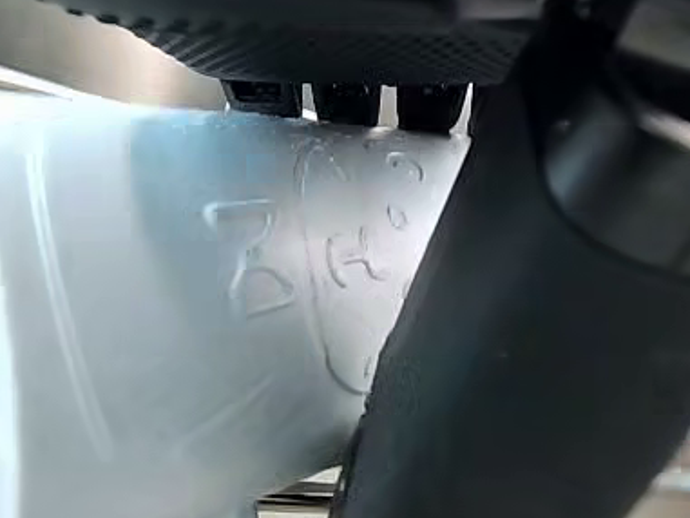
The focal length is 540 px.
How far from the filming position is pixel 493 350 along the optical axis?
0.06 m

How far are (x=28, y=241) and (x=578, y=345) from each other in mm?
67

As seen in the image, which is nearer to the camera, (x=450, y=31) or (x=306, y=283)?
(x=450, y=31)

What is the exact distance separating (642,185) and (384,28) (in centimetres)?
3.1

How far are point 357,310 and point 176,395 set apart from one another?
2.9cm

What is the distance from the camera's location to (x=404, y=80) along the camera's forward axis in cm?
7.8

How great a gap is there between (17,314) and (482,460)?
6.0cm

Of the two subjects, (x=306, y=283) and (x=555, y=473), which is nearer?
(x=555, y=473)

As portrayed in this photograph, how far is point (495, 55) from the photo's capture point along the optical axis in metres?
0.07

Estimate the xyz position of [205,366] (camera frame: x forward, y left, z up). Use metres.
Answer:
(0.077, 0.019, -0.015)

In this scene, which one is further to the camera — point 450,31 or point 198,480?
point 198,480

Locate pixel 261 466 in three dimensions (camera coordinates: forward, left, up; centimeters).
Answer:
(8.2, 1.2, -3.0)

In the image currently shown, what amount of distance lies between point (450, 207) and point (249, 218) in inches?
1.34

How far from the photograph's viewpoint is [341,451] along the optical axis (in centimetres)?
8.5

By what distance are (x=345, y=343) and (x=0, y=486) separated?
49 millimetres

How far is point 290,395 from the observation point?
82 mm

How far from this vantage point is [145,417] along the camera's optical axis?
75 millimetres

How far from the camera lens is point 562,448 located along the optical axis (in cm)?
6.0

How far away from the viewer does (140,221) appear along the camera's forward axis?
75mm

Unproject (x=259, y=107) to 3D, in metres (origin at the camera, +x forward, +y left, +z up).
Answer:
(0.115, 0.018, 0.032)

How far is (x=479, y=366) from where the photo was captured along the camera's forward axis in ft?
0.19
